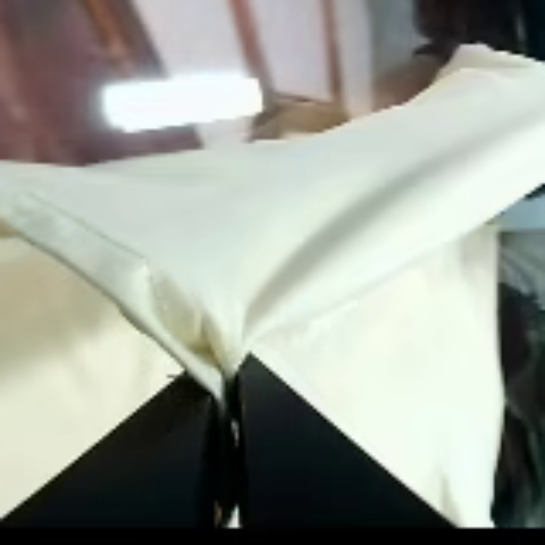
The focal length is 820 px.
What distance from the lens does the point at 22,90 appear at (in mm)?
360

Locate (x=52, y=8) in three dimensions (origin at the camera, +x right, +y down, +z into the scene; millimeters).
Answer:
(-103, -124, 376)

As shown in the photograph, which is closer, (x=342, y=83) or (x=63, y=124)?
(x=63, y=124)

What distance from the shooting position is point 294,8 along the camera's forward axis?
558 mm

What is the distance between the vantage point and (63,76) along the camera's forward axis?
380mm

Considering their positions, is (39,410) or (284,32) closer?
(39,410)

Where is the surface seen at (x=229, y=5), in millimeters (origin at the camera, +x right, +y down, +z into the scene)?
(-26, -163, 495)

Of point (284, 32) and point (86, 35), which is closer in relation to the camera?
point (86, 35)

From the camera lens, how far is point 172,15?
44.9cm

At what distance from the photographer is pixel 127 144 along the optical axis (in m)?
0.415

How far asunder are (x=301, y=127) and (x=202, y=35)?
0.112 m

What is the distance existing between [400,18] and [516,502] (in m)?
0.528

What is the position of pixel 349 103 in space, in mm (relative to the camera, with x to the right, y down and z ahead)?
(57, -127, 617)

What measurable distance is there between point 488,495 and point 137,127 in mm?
589

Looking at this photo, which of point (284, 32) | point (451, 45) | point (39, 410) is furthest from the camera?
point (451, 45)

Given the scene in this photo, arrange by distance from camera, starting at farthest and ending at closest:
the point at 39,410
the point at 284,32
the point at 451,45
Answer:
the point at 451,45 → the point at 284,32 → the point at 39,410

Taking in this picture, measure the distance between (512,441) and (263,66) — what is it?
0.570 meters

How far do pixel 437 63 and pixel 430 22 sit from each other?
3.8 cm

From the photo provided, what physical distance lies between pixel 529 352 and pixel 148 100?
665mm

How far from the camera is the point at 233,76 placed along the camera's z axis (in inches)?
19.51

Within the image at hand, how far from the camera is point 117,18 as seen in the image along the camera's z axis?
41.4 cm

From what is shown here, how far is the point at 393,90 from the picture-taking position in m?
0.683

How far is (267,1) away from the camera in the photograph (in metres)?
0.529
